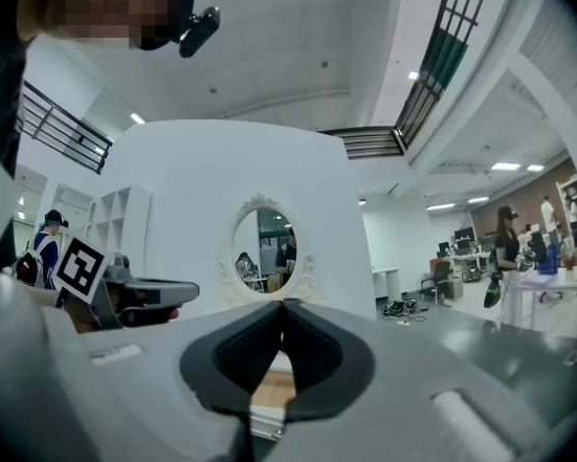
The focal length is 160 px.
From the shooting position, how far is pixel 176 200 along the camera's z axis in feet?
4.00

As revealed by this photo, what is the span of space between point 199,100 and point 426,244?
749.4cm

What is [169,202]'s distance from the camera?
1.23 m

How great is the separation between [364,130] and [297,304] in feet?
12.60

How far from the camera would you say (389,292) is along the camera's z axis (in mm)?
2915

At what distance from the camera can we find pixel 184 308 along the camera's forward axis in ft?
3.33

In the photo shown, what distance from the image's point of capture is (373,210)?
12.056 feet

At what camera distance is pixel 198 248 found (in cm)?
109.7

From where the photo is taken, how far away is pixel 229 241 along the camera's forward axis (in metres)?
1.05

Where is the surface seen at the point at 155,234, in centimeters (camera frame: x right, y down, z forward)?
(-122.4, 4.5, 119.3)

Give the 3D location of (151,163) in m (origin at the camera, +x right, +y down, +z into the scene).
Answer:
(-1.592, -0.759, 1.376)

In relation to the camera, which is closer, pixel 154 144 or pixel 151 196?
pixel 151 196

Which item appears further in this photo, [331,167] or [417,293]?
[417,293]

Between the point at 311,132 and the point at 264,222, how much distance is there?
84.3 cm

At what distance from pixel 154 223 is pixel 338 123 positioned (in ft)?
18.62

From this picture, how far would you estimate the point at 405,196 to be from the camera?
362.0cm

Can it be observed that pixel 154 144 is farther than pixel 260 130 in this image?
Yes
